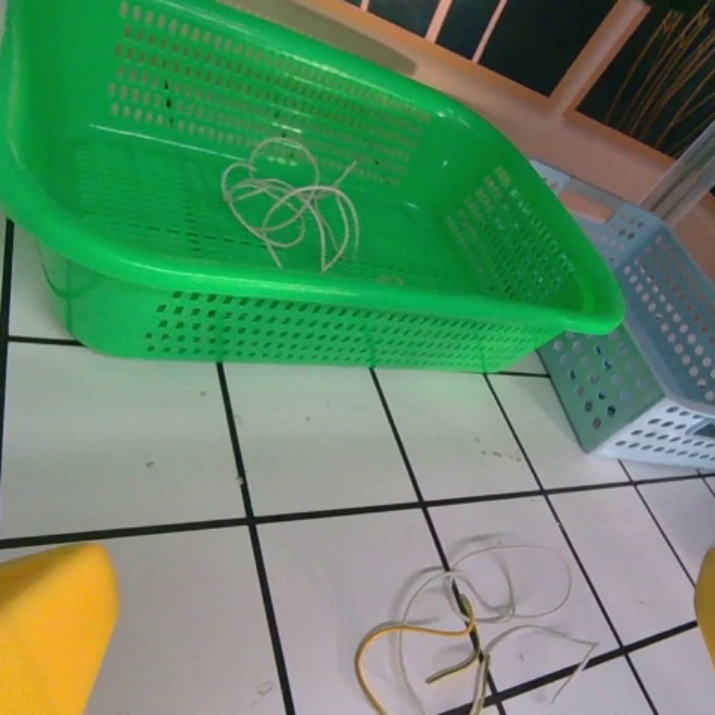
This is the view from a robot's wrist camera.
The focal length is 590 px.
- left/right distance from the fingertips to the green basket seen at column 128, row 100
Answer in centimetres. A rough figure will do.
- Left by 18 centimetres.
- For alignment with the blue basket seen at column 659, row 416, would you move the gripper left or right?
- Right.
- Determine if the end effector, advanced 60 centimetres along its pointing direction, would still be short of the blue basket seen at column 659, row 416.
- No.
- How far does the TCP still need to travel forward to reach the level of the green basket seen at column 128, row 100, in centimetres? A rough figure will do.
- 35 centimetres.
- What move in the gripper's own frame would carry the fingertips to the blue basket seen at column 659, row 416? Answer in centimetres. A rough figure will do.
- Right by 17 centimetres, then down by 14 centimetres, then forward by 27 centimetres.
